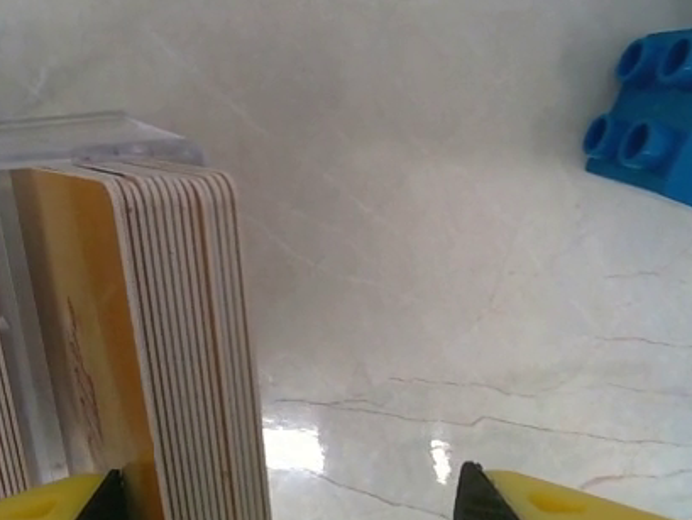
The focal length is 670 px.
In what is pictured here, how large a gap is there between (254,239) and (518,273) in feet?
0.204

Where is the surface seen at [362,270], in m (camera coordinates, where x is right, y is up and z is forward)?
(0.004, -0.002, 0.156)

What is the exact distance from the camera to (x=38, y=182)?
8.4 cm

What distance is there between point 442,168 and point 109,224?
9.5 centimetres

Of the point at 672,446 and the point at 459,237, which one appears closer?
the point at 459,237

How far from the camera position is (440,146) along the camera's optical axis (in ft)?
0.492

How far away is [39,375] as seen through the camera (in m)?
0.095

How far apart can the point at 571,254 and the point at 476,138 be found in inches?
1.42

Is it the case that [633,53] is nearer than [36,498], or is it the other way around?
[36,498]

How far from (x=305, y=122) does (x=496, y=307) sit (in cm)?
6.3

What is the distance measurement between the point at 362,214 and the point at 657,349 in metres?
0.080

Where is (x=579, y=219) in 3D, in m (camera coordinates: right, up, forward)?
(0.053, 0.009, 0.158)

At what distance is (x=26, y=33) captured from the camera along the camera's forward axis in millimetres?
134

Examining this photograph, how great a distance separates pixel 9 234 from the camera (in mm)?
89

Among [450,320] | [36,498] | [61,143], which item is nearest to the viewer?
[36,498]

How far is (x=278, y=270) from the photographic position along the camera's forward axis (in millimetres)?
154

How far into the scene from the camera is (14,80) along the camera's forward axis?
136 millimetres

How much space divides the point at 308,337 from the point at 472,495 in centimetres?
7.7

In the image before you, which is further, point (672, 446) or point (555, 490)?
point (672, 446)

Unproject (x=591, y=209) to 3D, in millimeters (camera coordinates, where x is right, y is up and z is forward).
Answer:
(56, 12, 157)

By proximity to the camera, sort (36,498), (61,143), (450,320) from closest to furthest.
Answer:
(36,498)
(61,143)
(450,320)

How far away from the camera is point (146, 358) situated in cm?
7.3

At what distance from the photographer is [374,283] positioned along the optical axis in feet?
0.515
